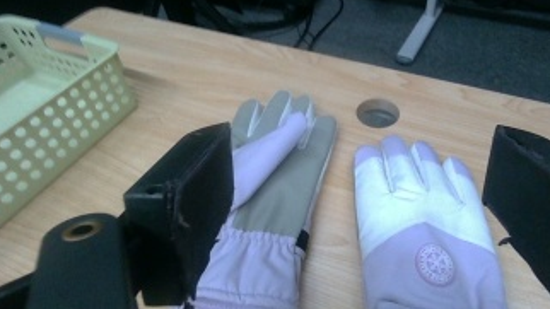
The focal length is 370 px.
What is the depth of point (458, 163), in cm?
34.6
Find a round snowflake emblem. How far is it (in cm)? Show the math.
Pixel: (434, 263)
Endpoints: (434, 244), (434, 284)
Size in the image = 284 - 244 = 40 px
True size ≈ 2.7 cm
Depth = focal length · true size / size in the image = 370 · 2.7 / 40 = 25.0 cm
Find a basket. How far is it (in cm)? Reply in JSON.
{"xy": [62, 89], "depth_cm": 36.1}
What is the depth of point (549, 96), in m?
1.338
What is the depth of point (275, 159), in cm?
33.8
